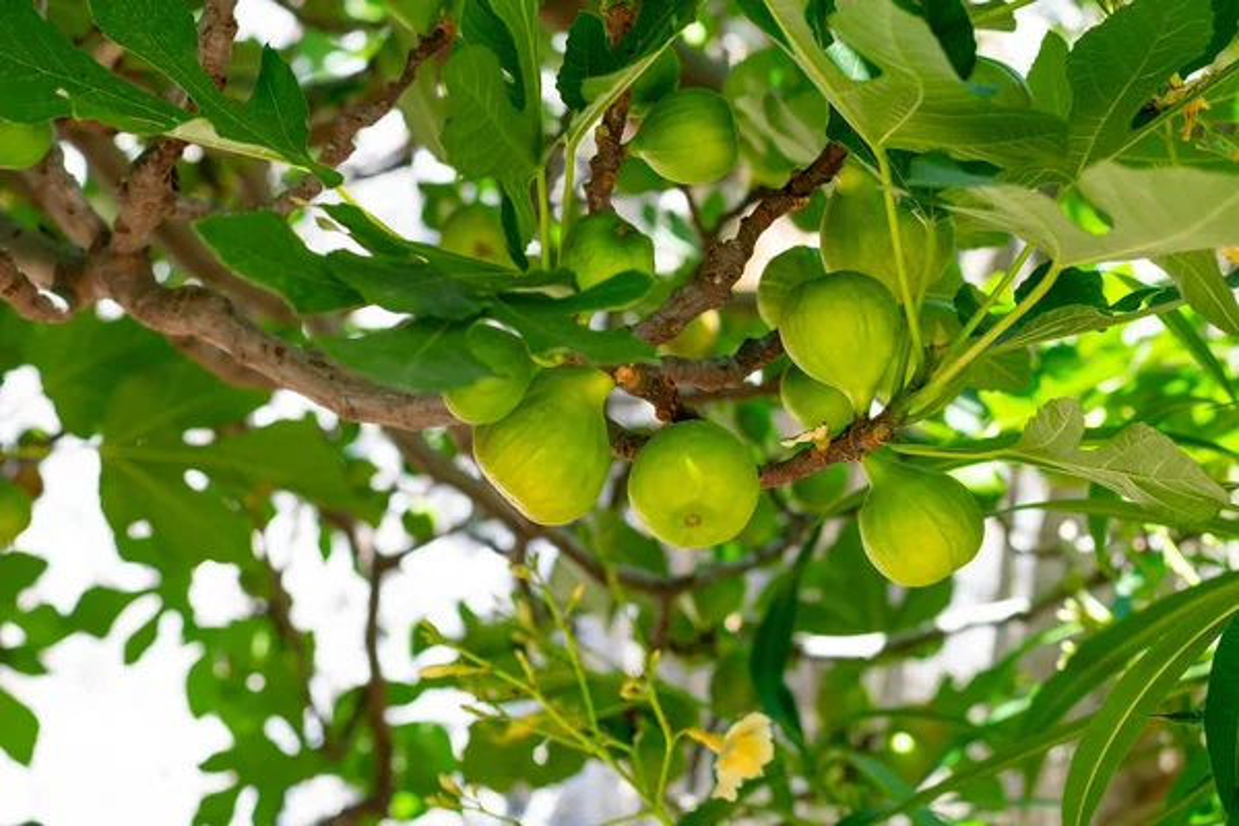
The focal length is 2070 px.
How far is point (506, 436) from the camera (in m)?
0.609
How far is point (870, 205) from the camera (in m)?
0.664
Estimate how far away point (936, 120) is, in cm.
54.8
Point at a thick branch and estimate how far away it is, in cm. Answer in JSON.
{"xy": [261, 347], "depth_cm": 75.6}
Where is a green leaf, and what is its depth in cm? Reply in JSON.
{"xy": [781, 647], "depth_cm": 89.8}
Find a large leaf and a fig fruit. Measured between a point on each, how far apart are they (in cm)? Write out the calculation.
Large leaf: at (1122, 463), depth ~ 59.6 cm
Fig fruit: at (550, 447), depth ~ 60.7 cm
Offset across the image ~ 16.5 cm
Depth offset = 60.7 - 59.6 = 1.1 cm
Total distance = sqrt(offset across the image**2 + depth offset**2) = sqrt(16.5**2 + 1.1**2) = 16.5 cm
